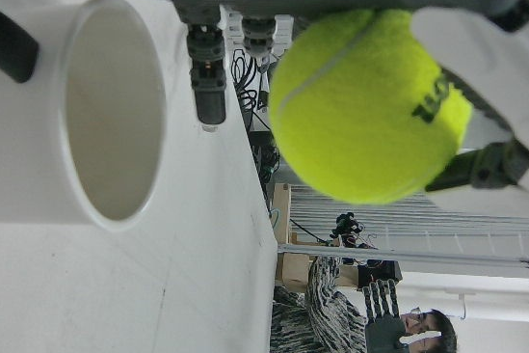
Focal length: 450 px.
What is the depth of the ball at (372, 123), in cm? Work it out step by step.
Actual size ≈ 6.4 cm
Edges: (308, 28), (418, 191)
Size in pixels = √((418 - 308)² + (191 - 28)²) = 197 px
Depth = focal length × actual size / size in pixels = 450 × 6.4 / 197 = 14.6 cm
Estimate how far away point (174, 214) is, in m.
0.532
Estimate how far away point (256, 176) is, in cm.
116.4
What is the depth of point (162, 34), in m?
0.474
